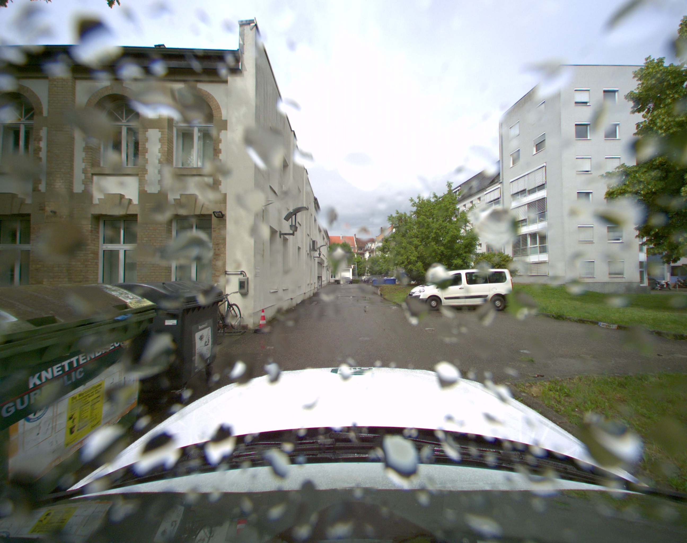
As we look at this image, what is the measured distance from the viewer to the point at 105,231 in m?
7.64

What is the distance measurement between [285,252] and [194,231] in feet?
15.6

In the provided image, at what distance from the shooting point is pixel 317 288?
27.3 meters

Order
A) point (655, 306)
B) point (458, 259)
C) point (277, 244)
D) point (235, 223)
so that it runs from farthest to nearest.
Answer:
1. point (458, 259)
2. point (655, 306)
3. point (277, 244)
4. point (235, 223)

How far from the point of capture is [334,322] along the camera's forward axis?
8101 mm

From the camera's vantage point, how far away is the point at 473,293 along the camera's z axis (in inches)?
468

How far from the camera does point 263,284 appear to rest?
26.7 ft

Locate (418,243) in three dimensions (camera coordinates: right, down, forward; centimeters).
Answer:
(564, -209, 2064)

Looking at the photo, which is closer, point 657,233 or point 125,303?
point 125,303

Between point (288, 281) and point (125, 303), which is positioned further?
point (288, 281)

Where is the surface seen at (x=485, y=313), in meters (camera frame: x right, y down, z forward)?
(5.53, 1.75, 10.39)

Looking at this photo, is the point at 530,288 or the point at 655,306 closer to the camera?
the point at 655,306

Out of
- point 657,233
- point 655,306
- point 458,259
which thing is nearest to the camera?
point 657,233

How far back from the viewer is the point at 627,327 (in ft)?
23.1

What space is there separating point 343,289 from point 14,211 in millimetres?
26468

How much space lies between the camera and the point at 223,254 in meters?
7.40

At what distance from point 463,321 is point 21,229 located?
47.2 ft

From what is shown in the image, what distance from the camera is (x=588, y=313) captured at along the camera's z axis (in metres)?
9.02

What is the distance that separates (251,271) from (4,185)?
7487 mm

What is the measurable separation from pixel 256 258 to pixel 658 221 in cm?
1554

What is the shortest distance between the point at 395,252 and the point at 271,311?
1618 centimetres

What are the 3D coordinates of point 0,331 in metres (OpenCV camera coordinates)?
(-1.59, 0.27, 1.17)

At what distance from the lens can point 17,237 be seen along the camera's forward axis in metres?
8.14
